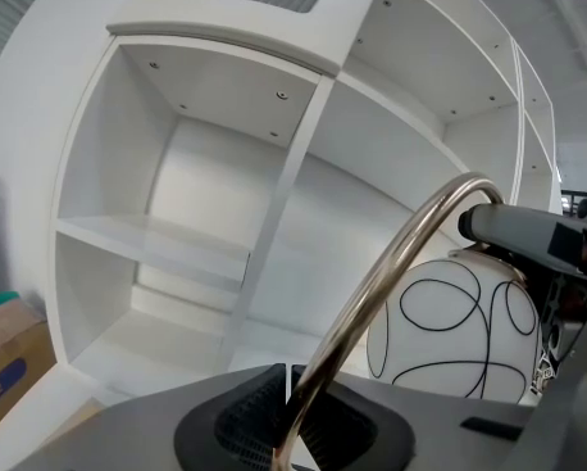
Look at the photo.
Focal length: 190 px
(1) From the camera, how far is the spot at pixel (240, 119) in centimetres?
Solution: roughly 33.2 cm
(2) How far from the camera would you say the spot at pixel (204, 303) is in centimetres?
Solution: roughly 41.9 cm
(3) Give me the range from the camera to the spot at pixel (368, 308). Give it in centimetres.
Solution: roughly 6.9 cm
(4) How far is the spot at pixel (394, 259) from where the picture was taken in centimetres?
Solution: roughly 7.4 cm
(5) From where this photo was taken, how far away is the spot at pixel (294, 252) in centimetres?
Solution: roughly 45.0 cm
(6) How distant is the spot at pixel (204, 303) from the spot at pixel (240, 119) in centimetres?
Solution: roughly 40.3 cm
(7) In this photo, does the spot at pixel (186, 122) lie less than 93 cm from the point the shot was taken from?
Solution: yes
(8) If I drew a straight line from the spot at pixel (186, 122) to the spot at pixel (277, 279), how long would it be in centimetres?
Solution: roughly 41.4 cm
